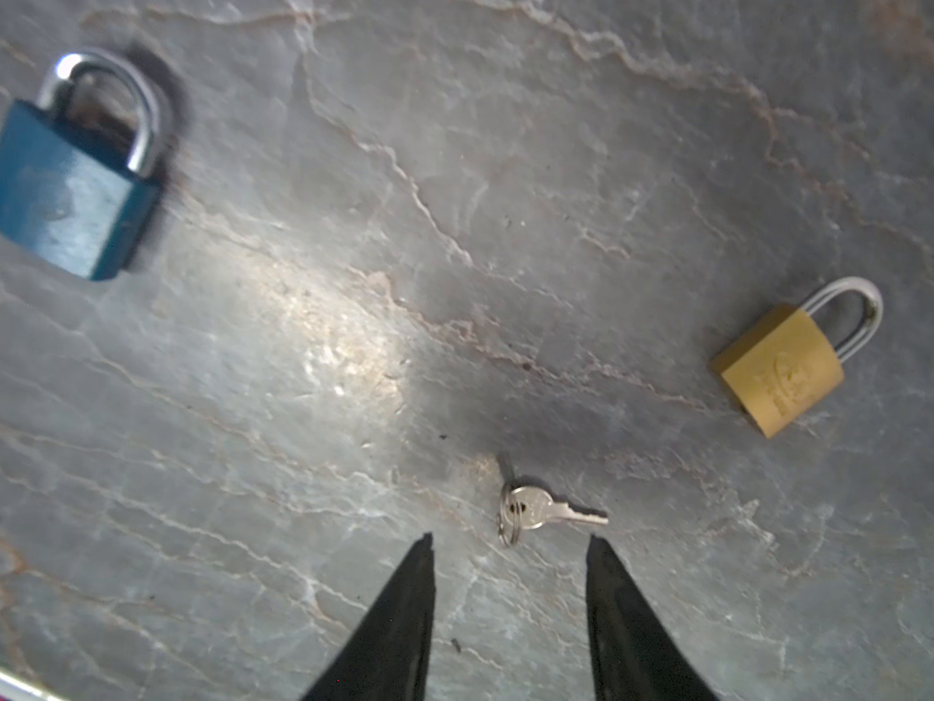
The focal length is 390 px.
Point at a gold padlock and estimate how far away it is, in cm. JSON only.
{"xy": [781, 366], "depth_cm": 9.7}
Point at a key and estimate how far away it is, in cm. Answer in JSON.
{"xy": [532, 507], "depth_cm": 11.6}
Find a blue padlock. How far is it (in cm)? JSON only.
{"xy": [69, 195], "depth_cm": 8.1}
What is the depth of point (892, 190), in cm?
9.8
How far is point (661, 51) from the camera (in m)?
0.087
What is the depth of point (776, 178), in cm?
9.6
